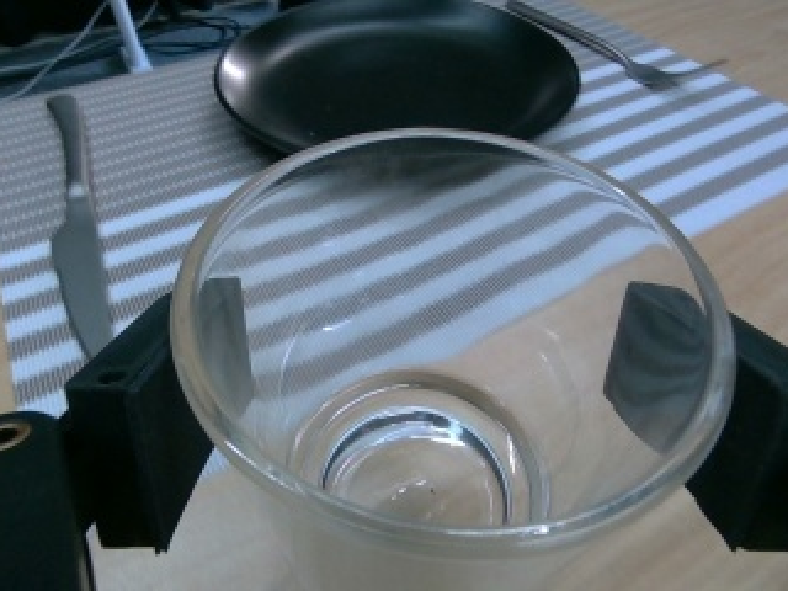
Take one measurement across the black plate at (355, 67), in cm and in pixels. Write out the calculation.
Real span ≈ 21.2 cm
Edges: (215, 81), (574, 62)
Apparent span = sqrt((574 - 215)^2 + (81 - 62)^2) = 360 px
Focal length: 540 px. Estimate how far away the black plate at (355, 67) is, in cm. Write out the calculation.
Distance from the camera = focal length * real span / apparent span = 540 * 21.2 / 360 = 31.8 cm
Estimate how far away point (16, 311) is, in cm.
22.6
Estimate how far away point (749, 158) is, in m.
0.298
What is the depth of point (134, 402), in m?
0.065
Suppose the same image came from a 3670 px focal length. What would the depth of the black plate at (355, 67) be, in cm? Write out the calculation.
Distance from the camera = focal length * real span / apparent span = 3670 * 21.2 / 360 = 216.1 cm
